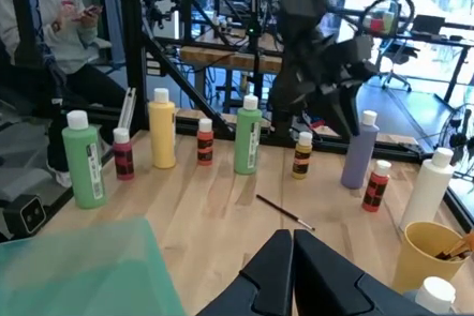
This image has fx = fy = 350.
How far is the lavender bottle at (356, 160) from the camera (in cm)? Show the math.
True span ≈ 16.3 cm
Edges: (349, 188), (371, 112)
Span in the image = √((371 - 349)² + (188 - 112)²) = 79 px
Depth = focal length × true span / span in the image = 350 × 16.3 / 79 = 72.2 cm
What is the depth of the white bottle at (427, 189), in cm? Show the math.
True span ≈ 4.7 cm
Edges: (414, 185), (442, 195)
Span in the image = √((442 - 414)² + (195 - 185)²) = 30 px
Depth = focal length × true span / span in the image = 350 × 4.7 / 30 = 54.8 cm
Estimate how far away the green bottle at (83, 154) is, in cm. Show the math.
True span ≈ 16.3 cm
Edges: (75, 110), (93, 207)
Span in the image = √((93 - 75)² + (207 - 110)²) = 99 px
Depth = focal length × true span / span in the image = 350 × 16.3 / 99 = 57.6 cm
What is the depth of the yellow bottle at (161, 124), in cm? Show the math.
True span ≈ 16.2 cm
Edges: (160, 88), (163, 168)
Span in the image = √((163 - 160)² + (168 - 88)²) = 80 px
Depth = focal length × true span / span in the image = 350 × 16.2 / 80 = 70.9 cm
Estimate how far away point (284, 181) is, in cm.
74.4
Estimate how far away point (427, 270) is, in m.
0.428
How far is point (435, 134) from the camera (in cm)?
323.9
